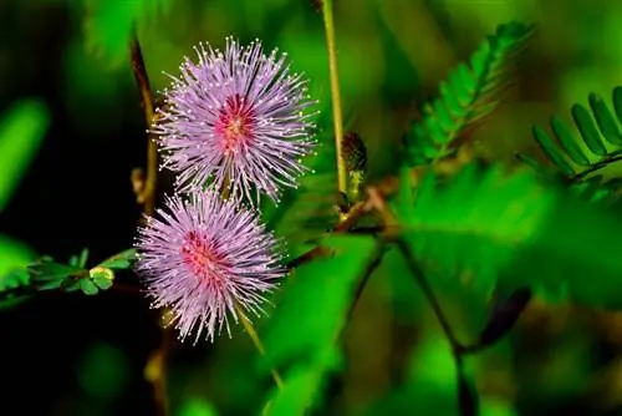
Q1. Would you mind estimating how wide the green stem at (256, 341) is? Tell me briefly.
A1. 1 mm

Q2. teleop here, will the spherical flower head at (236, 122) fit between the pads at 30 mm open?
A2. yes

Q3. At what distance from the camera does the green stem at (256, 341) appear? Tell me briefly.
A3. The green stem at (256, 341) sits about 219 mm away.

